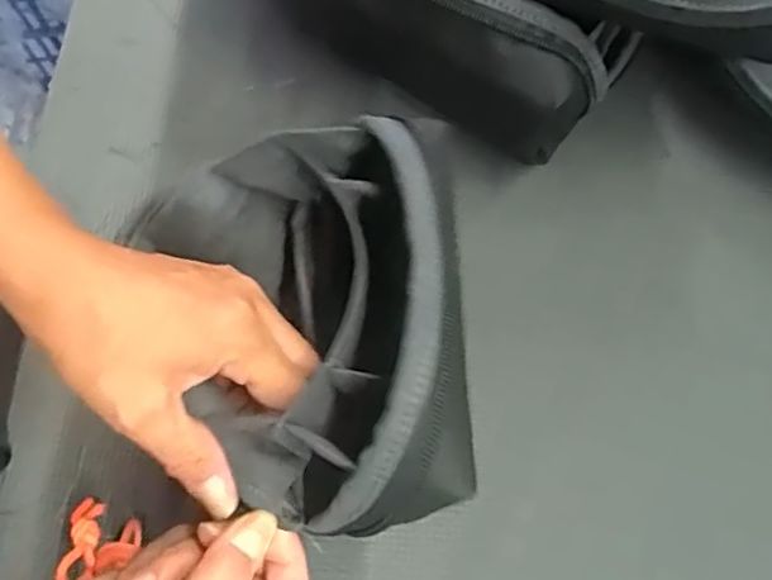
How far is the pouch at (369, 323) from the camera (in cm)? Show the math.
Edges: (256, 142), (411, 522)
Actual size: about 15.9 cm
Size in pixels = sqrt((411 - 256)^2 + (522 - 142)^2) = 410 px
Focal length: about 720 px
Distance = focal length * actual size / size in pixels = 720 * 15.9 / 410 = 27.9 cm
